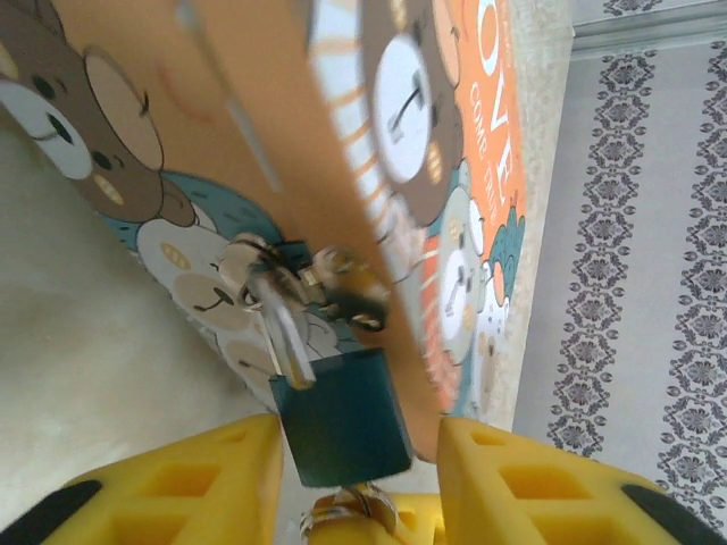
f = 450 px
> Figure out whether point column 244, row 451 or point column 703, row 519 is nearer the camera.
point column 244, row 451
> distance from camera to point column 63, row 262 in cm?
10.9
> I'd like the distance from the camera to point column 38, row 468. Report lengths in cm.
11.0
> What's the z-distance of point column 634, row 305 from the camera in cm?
60.8
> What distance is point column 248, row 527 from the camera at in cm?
6.8
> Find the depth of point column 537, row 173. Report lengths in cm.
54.9
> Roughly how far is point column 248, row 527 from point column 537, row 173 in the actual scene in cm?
56.3
